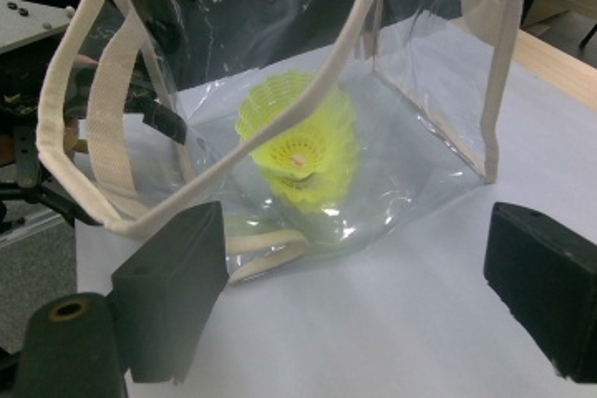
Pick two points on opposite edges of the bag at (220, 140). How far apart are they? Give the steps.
True size ≈ 27.6 cm
Endpoints: (37, 140), (495, 140)
Apparent size = 495 - 37 = 458 px
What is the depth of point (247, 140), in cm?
14.0
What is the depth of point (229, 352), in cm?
24.0
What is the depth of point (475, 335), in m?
0.235
